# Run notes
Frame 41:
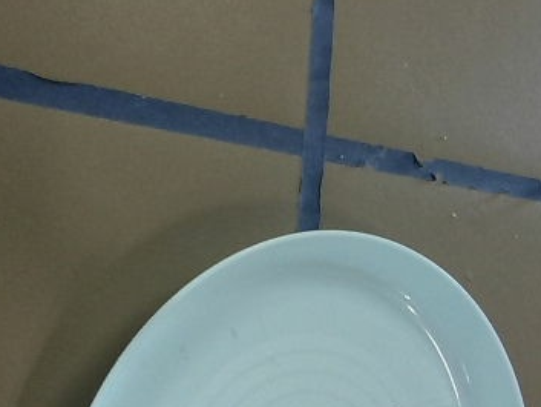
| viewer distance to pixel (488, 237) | 30.9 cm. |
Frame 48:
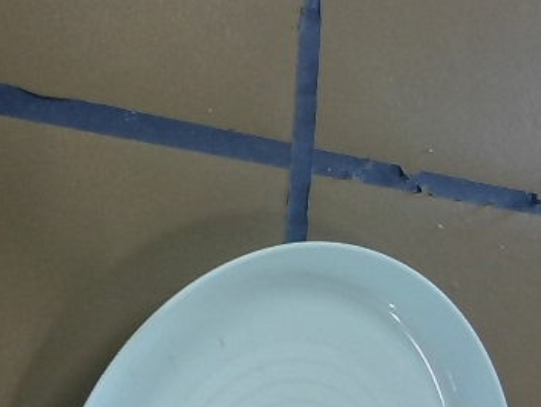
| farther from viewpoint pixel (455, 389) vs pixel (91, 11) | Pixel (455, 389). |
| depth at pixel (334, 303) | 26.6 cm. |
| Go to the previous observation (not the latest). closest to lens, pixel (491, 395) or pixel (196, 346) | Pixel (196, 346). |
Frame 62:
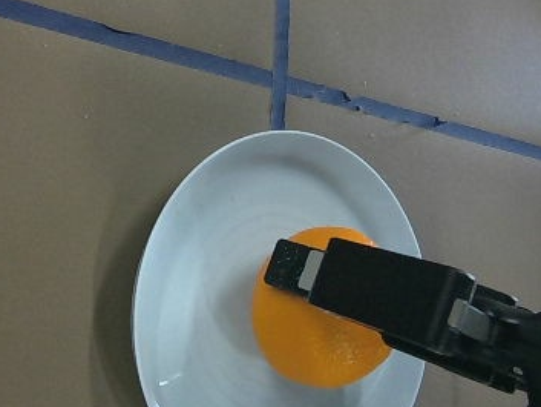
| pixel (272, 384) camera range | 37.3 cm. |
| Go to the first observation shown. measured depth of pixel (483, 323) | 27.9 cm. |
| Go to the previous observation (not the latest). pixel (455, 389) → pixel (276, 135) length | 12.6 cm. |
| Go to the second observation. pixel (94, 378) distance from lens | 22.3 cm. |
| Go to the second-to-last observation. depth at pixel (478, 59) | 32.4 cm. |
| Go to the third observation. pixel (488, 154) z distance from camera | 50.2 cm. |
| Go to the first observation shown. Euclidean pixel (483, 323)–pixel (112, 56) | 17.0 cm. |
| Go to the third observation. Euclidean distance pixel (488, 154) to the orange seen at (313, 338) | 22.9 cm. |
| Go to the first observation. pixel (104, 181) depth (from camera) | 22.3 cm. |
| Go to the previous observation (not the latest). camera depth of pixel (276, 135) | 26.5 cm. |
